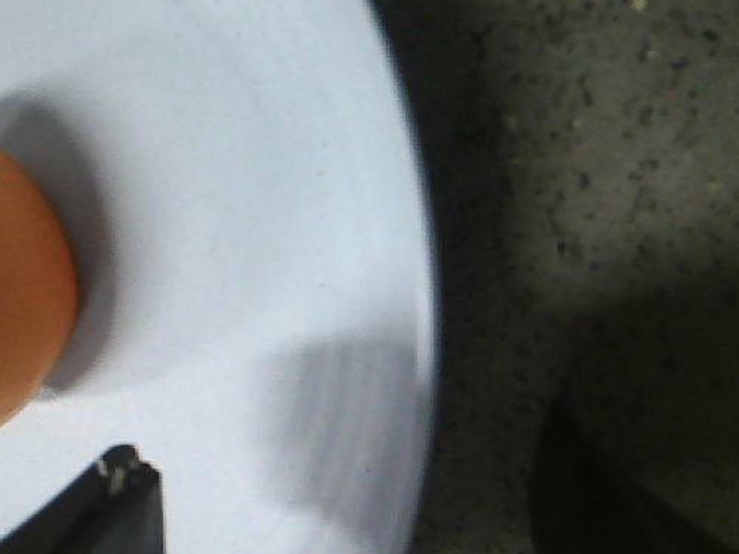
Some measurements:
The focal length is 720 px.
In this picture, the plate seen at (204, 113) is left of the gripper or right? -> Left, no doubt.
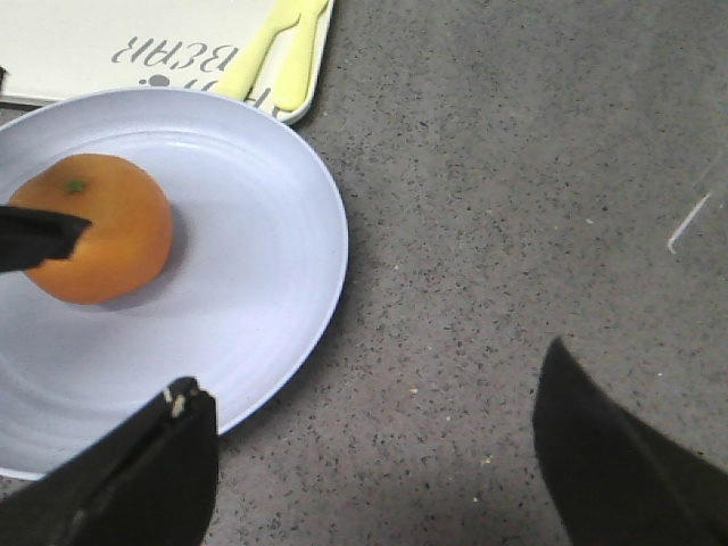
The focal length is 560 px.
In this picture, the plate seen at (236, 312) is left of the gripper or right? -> Left, no doubt.
